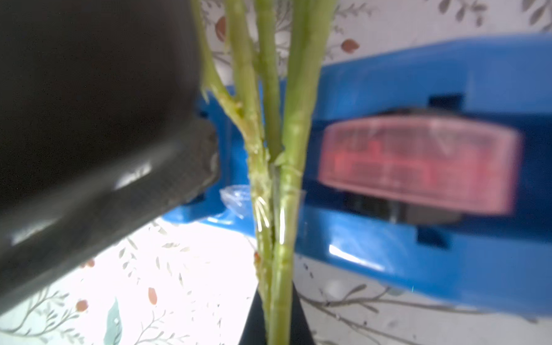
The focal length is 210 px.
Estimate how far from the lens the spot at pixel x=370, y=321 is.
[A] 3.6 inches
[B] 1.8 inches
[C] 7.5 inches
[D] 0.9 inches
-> A
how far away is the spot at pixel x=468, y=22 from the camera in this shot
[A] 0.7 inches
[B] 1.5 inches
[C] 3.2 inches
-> C
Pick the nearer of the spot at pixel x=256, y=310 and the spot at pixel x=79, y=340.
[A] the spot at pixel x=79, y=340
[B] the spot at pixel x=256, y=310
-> B
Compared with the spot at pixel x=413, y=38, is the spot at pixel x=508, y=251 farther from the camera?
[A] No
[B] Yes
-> A
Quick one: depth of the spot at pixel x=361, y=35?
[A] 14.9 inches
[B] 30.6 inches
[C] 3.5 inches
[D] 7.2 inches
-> C
